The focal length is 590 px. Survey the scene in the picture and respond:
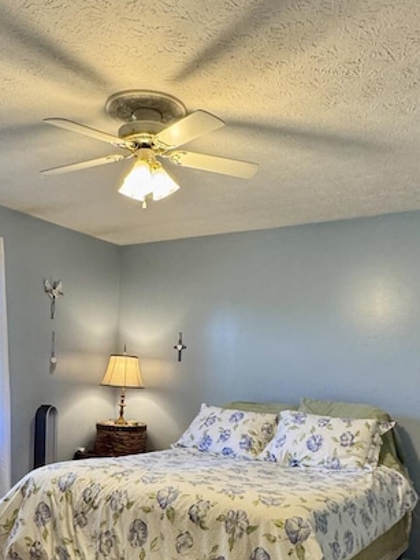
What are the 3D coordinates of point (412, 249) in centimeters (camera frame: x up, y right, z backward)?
(17, 135, -416)

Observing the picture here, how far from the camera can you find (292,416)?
153 inches

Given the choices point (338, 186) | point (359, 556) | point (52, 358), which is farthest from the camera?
point (52, 358)

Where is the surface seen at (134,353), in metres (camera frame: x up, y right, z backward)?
(-0.67, -0.68, -5.23)

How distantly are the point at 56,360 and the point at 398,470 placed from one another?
2.68 metres

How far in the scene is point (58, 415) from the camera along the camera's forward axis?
15.0 ft

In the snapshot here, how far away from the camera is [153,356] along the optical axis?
5134 millimetres

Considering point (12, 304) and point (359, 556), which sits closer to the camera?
point (359, 556)

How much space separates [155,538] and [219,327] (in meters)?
2.58

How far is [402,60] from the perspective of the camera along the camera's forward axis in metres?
2.33

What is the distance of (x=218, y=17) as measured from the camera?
2090 mm

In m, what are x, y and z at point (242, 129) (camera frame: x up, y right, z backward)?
(0.66, 0.14, -2.93)

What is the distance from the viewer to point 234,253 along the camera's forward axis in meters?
4.90

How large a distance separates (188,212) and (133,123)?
1.76m

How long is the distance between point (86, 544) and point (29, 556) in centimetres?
37

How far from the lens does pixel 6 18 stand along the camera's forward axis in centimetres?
212

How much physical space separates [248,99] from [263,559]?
72.8 inches

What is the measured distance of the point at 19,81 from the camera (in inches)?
99.7

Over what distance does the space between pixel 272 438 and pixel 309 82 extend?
225 centimetres

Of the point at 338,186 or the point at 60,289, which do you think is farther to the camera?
the point at 60,289

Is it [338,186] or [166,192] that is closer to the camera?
[166,192]

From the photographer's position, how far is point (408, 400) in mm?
3976

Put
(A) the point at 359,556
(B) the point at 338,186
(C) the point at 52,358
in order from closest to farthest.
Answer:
1. (A) the point at 359,556
2. (B) the point at 338,186
3. (C) the point at 52,358
